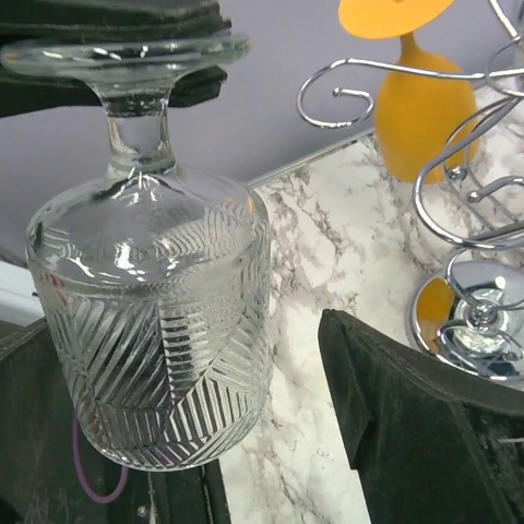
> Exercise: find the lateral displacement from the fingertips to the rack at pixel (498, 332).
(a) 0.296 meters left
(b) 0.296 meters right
b
